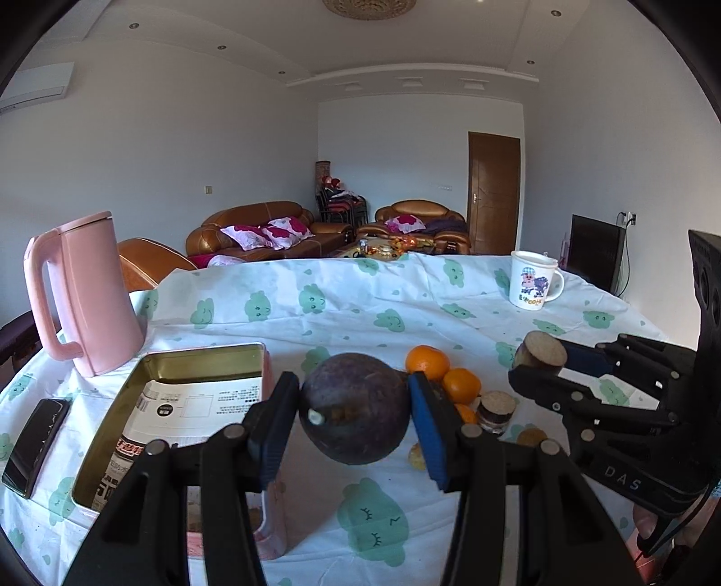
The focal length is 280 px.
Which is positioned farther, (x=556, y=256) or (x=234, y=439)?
(x=556, y=256)

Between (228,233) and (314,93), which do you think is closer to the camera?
(228,233)

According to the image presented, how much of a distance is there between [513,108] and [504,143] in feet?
2.345

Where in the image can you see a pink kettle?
(86, 293)

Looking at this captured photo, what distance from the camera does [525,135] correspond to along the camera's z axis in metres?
3.075

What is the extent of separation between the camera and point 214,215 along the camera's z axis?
2579mm

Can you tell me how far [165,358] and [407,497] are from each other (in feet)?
0.898

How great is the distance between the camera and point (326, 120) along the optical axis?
4100mm

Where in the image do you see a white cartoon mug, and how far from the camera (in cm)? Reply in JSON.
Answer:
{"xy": [533, 279], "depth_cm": 42.1}

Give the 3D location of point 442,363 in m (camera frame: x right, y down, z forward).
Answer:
(0.090, 0.055, 0.264)

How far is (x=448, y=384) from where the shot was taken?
0.243 meters

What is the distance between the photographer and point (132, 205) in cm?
168.0

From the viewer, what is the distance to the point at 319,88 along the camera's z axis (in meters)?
3.350

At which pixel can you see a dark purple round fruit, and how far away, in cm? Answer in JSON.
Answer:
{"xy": [353, 408], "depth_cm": 9.5}

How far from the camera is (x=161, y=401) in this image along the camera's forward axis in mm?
231

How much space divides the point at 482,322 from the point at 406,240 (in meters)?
2.038

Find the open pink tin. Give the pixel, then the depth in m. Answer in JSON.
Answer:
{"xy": [180, 360], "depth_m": 0.256}

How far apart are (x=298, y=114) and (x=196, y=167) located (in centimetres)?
230.5

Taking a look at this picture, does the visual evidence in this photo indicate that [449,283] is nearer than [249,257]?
Yes

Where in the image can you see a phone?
(35,446)

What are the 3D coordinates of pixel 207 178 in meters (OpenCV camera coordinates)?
(-1.556, -1.399, 2.428)

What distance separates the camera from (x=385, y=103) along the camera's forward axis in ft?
12.079
